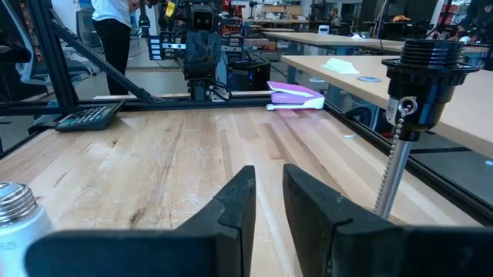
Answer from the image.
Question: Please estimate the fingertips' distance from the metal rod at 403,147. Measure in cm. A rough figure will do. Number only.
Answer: 14

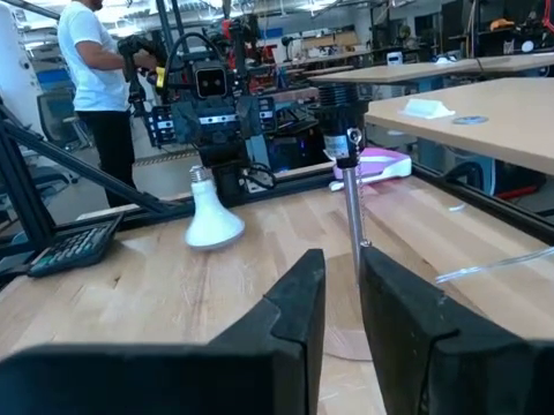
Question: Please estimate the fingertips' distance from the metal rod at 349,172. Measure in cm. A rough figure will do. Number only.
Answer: 22

